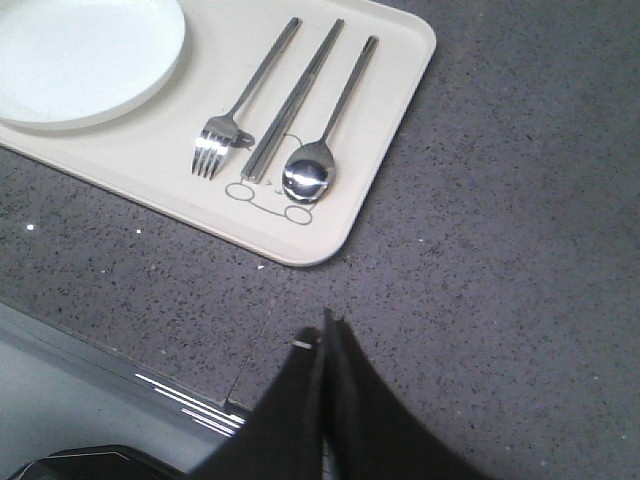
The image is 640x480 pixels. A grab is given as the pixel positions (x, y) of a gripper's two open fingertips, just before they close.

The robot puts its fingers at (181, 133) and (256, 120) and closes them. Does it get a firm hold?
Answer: Yes

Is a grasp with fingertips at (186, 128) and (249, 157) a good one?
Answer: Yes

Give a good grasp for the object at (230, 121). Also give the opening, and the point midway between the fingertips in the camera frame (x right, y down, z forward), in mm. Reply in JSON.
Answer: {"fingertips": [[220, 105], [253, 118]], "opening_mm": 29, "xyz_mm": [-63, -91, 386]}

